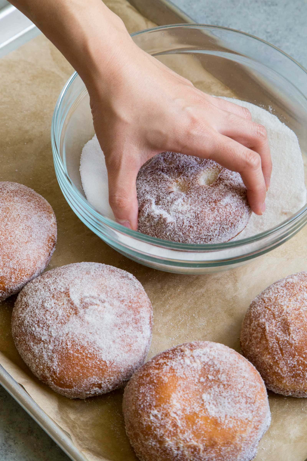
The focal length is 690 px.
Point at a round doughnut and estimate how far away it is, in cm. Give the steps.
Position in the image: (83, 327)
Opposite edges: (13, 335), (151, 320)
Size in the image = sqrt((151 - 13)^2 + (335 - 320)^2) = 139 px
Real size ≈ 8.8 cm
Distance = focal length * real size / size in the image = 690 * 8.8 / 139 = 43.7 cm
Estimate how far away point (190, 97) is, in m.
0.450
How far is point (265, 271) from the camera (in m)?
0.504
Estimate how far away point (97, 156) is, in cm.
50.8
